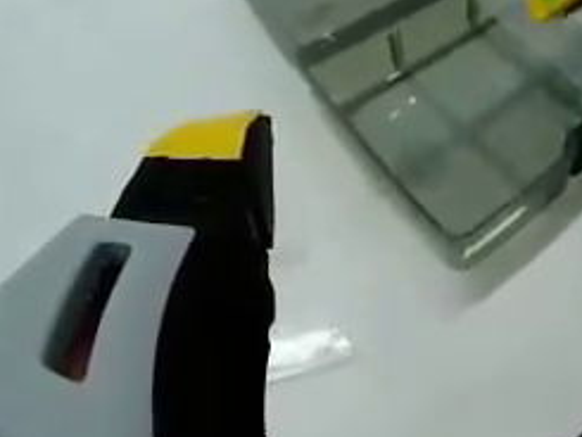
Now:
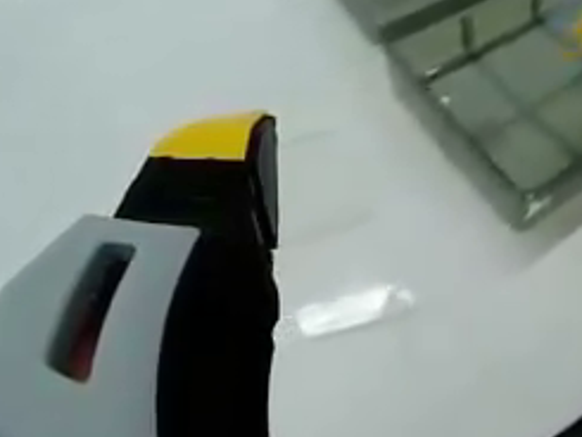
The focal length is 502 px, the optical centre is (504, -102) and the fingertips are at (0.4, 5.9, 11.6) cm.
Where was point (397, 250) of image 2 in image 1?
[337, 292]
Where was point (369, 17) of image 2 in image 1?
[290, 38]
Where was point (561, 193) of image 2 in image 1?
[504, 228]
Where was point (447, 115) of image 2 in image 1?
[369, 148]
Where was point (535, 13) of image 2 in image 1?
[472, 23]
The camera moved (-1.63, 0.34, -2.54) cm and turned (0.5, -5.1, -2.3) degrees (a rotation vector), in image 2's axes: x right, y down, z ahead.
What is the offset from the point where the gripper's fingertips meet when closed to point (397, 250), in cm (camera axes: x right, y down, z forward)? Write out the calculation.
Match in image 1: (337, 292)
Lens distortion: too large to triangulate
Estimated depth ≈ 17.6 cm
Right of the camera ≈ -4.7 cm
Down from the camera ≈ 15.4 cm
Offset = (right, down, depth) - fingertips = (-4.7, 15.4, 17.6) - (0.4, 5.9, 11.6) = (-5.1, 9.5, 6.0) cm
Would closing now pinch that exact spot? no
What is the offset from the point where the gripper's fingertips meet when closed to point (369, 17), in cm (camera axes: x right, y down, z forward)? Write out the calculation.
Match in image 1: (290, 38)
Lens distortion: too large to triangulate
Estimated depth ≈ 26.5 cm
Right of the camera ≈ -7.5 cm
Down from the camera ≈ 6.6 cm
Offset = (right, down, depth) - fingertips = (-7.5, 6.6, 26.5) - (0.4, 5.9, 11.6) = (-7.9, 0.7, 14.9) cm
Would closing now pinch that exact spot? no
